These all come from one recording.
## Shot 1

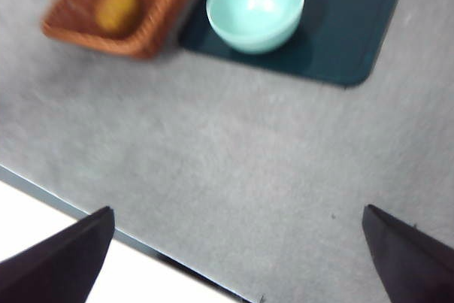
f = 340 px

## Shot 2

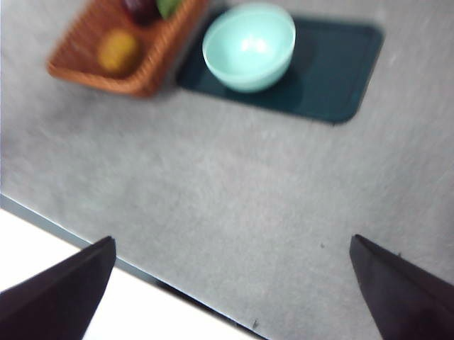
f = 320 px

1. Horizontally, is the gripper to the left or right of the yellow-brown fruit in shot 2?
Right
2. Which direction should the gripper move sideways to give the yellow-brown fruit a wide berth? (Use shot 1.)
Right
